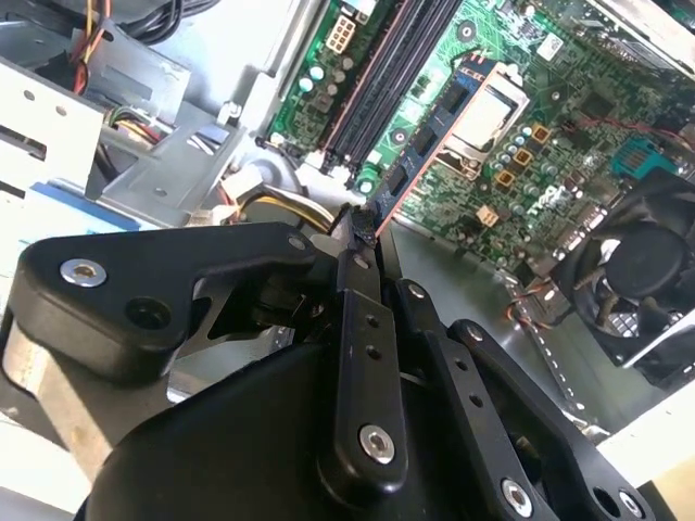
The spot at (599, 203) sits deeper in the scene than the spot at (623, 42), by 10.4 cm.
The camera sees the spot at (565, 473) at a depth of 8.1 cm.
In this image, the depth of the spot at (504, 289) is roughly 34.7 cm.
